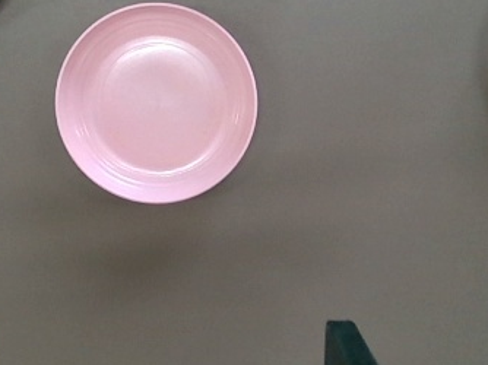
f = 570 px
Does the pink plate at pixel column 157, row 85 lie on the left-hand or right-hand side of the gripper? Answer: That's left.
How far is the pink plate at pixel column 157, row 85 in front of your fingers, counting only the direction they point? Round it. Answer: 16 inches or so.
